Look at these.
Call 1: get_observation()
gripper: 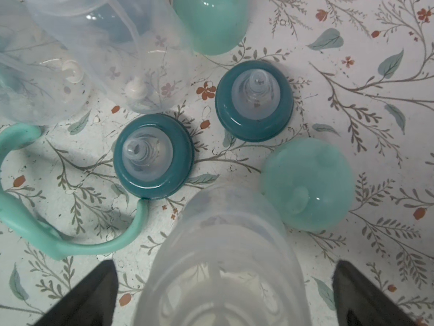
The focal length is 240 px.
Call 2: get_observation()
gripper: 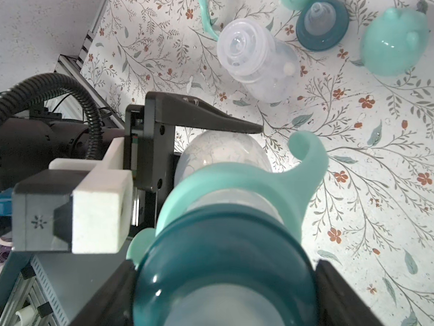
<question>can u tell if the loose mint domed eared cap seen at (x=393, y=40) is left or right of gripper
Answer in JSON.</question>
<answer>{"estimate": "right"}</answer>
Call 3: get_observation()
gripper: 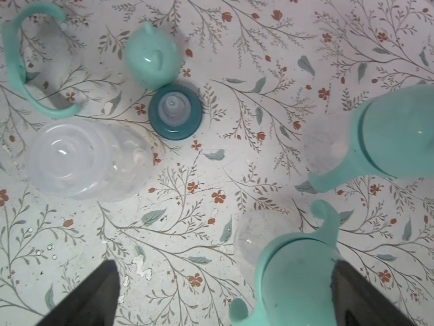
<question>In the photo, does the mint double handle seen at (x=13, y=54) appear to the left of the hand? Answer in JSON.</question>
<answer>{"estimate": true}</answer>
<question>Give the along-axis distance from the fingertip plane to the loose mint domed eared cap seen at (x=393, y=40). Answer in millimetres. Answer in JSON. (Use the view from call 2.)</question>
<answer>{"estimate_mm": 217}</answer>
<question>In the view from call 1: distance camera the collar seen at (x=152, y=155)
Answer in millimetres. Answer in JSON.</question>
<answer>{"estimate_mm": 190}</answer>
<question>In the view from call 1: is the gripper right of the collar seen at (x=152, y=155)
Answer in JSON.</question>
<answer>{"estimate": true}</answer>
